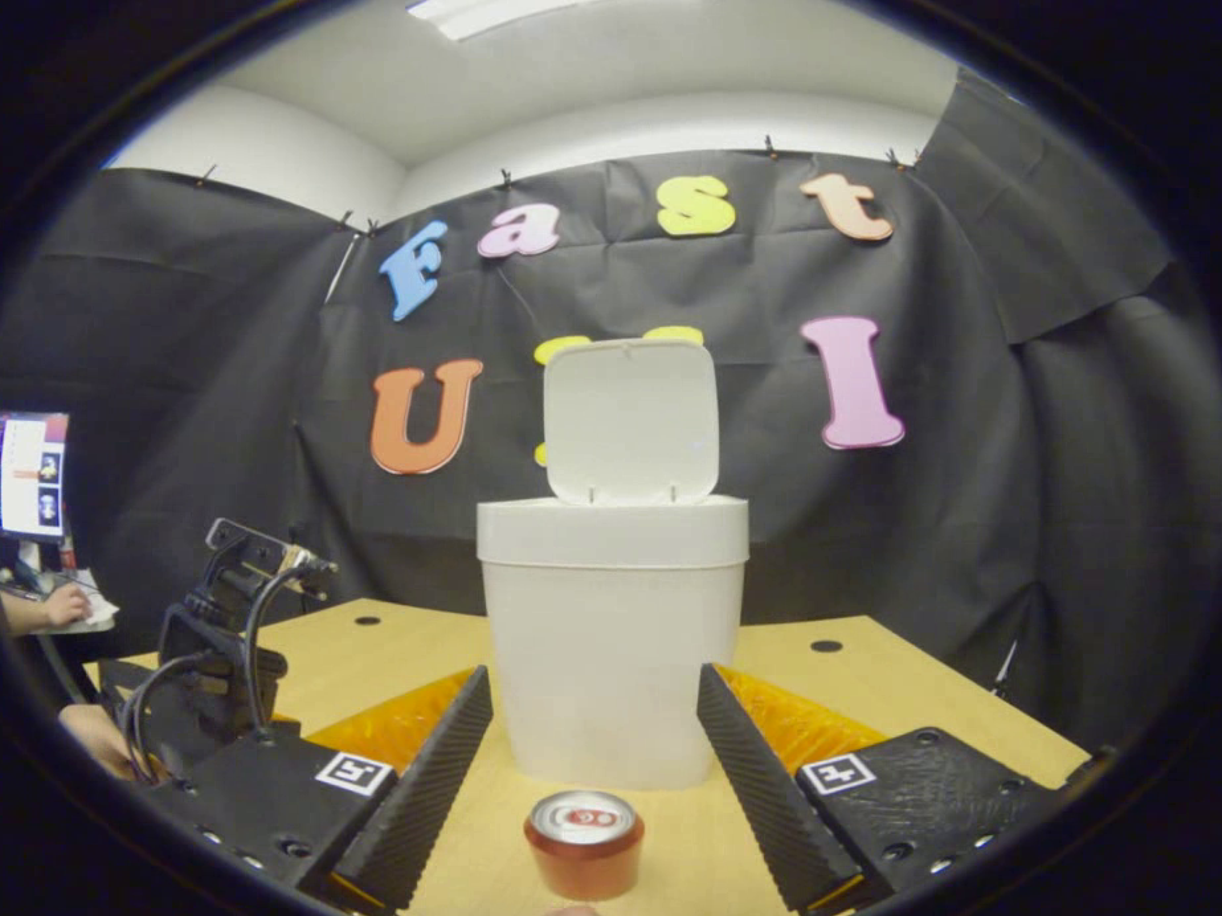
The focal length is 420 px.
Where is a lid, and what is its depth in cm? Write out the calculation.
Location: (628, 389)
Endpoints: (544, 424), (717, 418)
Size in the image = √((717 − 544)² + (424 − 418)²) = 173 px
Actual size ≈ 18.7 cm
Depth = focal length × actual size ÷ size in the image = 420 × 18.7 ÷ 173 = 45.4 cm
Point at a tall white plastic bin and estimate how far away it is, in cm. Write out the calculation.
Location: (616, 557)
Endpoints: (482, 563), (743, 563)
Size in the image = 743 − 482 = 261 px
Actual size ≈ 17.8 cm
Depth = focal length × actual size ÷ size in the image = 420 × 17.8 ÷ 261 = 28.6 cm
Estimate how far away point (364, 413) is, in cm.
93.7
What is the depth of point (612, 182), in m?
0.87
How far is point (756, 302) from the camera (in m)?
0.74
